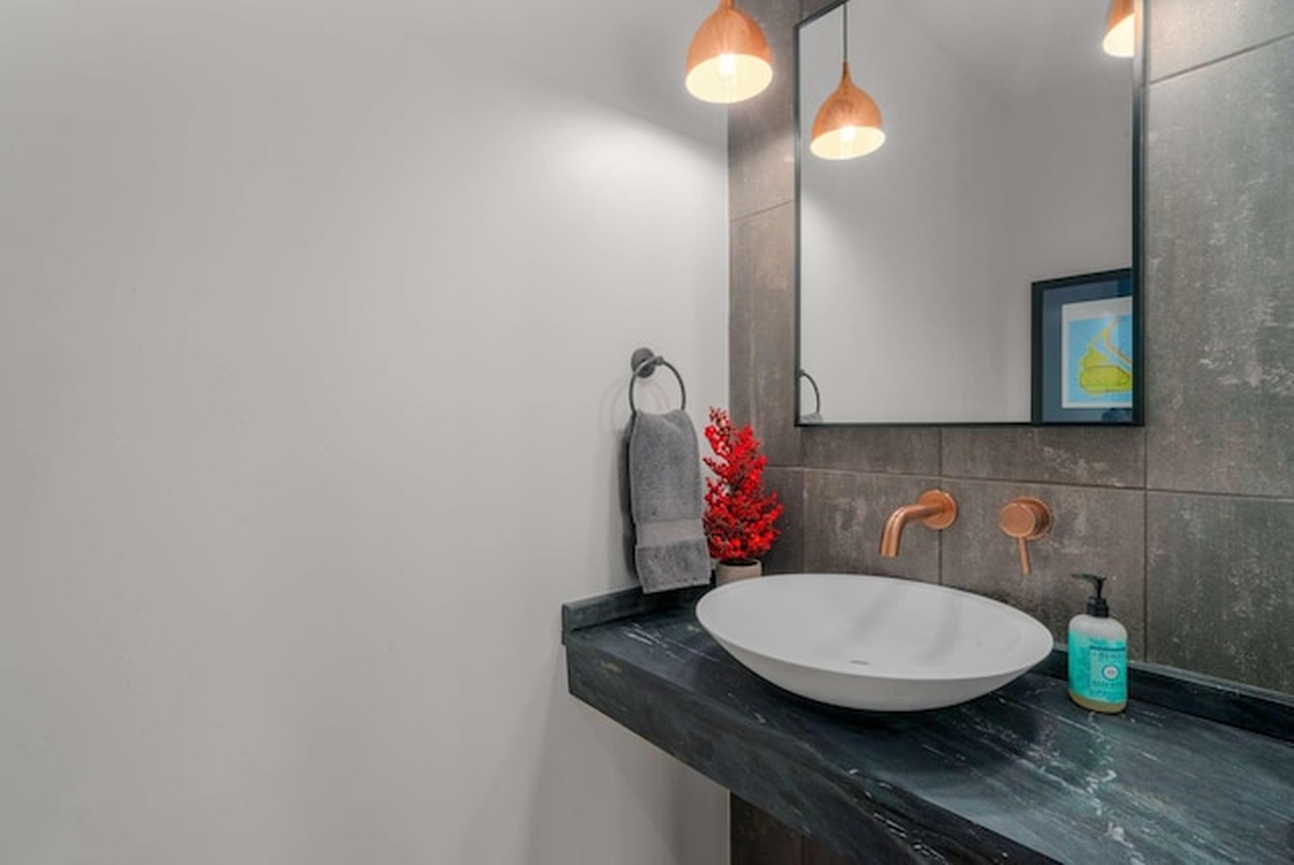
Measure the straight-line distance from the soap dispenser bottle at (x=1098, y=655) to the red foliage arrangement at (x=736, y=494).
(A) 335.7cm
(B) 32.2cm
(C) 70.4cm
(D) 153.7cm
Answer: (C) 70.4cm
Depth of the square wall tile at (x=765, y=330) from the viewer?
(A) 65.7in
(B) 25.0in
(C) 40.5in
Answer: (A) 65.7in
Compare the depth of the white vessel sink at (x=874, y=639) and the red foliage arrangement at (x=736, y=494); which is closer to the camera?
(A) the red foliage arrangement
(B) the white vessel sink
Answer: (B) the white vessel sink
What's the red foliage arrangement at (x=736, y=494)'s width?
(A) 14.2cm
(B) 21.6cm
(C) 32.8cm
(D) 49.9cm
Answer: (A) 14.2cm
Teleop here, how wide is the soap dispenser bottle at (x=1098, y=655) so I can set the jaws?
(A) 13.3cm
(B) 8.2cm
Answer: (B) 8.2cm
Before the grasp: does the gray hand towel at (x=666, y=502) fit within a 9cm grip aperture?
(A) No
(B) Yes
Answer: (A) No
